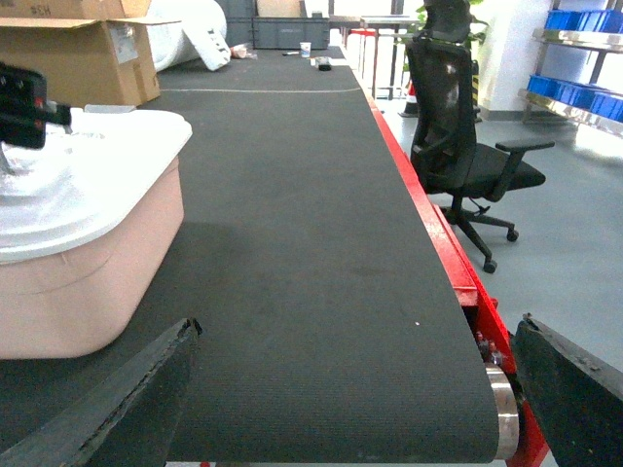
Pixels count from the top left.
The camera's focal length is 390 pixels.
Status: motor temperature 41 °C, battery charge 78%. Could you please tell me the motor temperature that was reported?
41 °C

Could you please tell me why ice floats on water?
Ice floats because it is less dense than liquid water.

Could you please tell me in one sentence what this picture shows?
It shows a long workbench with a dark top and red edge, with a pale rounded container on the left and a black office chair on the right.

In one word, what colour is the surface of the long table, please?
Black

In this picture, how far from the camera is the spot at (340, 415) (cm)?
33.9 cm

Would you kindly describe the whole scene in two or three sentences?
A long dark tabletop with a red edge stretches away from the camera, with a pinkish, white-topped container on the left and a cardboard box behind it. A black swivel chair stands on the grey floor to the right, and blue bins sit on shelving in the background. Dark gripper fingers are visible at the lower corners.

Which of the two, the box near (89, 282) or the spot at (368, 213), is further from the camera?
The spot at (368, 213)

Distance of the spot at (153, 190) from the lens (cm)?
43.2 cm

